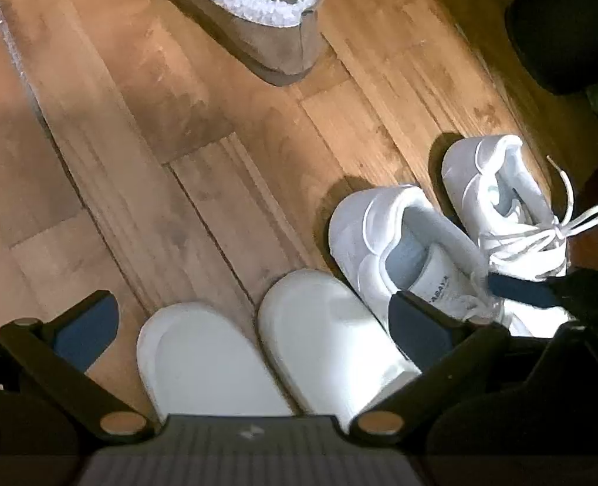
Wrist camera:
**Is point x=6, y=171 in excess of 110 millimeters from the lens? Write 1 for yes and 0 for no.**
1

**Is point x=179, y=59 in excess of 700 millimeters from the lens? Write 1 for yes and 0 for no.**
0

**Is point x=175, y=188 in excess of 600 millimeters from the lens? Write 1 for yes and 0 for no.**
0

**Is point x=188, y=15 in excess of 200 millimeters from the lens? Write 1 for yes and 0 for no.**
1

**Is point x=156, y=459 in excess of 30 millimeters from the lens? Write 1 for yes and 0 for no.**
1

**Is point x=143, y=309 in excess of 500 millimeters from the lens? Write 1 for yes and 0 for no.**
0

